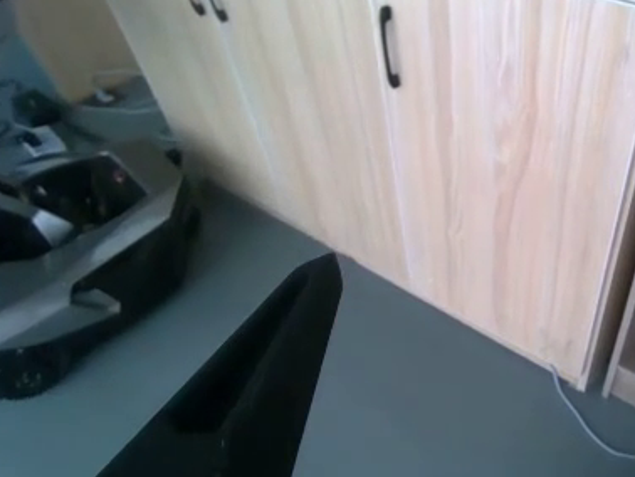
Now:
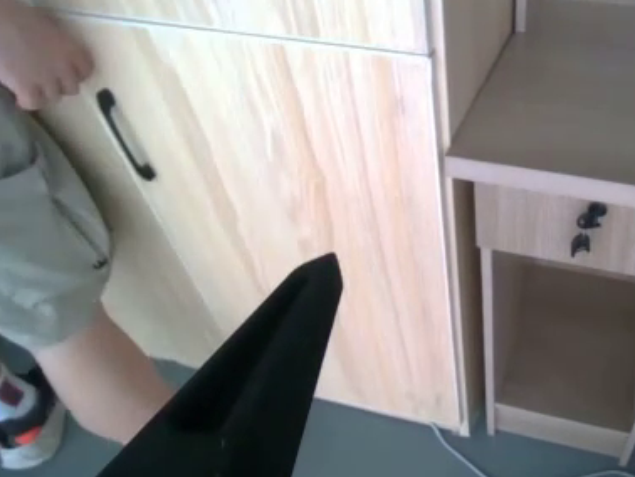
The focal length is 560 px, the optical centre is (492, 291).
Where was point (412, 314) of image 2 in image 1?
[572, 254]
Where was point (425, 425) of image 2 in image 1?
[546, 370]
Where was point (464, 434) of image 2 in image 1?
[580, 388]
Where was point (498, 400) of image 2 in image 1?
[622, 363]
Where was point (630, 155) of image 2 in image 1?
out of view
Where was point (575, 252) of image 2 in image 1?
out of view
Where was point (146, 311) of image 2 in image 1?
[348, 206]
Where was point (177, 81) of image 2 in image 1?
[445, 5]
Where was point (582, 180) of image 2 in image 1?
out of view
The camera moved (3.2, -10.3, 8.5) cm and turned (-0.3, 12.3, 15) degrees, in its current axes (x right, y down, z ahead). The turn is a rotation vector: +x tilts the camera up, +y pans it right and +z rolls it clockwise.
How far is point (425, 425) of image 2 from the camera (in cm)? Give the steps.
Same point in image 1: (546, 370)
Lens distortion: small
Without the rotation = (546, 370) rotated by (0.3, -12.3, -15) degrees = (445, 366)
Disparity in y = 366 - 425 = -59 px
Pixels from centre = 366 - 291 = 75 px
Depth = (focal length * move down - pixels from centre * move ahead) / disparity = (560 * (-10.3) - 75 * 8.5) / (-59) = (-5768 - 637.5) / (-59) = -6405.5 / (-59) = 108.6 cm
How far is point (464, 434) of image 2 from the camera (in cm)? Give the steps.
Same point in image 1: (580, 388)
Lens distortion: small
Without the rotation = (580, 388) rotated by (0.3, -12.3, -15) degrees = (482, 373)
Disparity in y = 373 - 434 = -61 px
Pixels from centre = 373 - 291 = 82 px
Depth = (focal length * move down - pixels from centre * move ahead) / disparity = (560 * (-10.3) - 82 * 8.5) / (-61) = (-5768 - 697) / (-61) = -6465 / (-61) = 106.0 cm
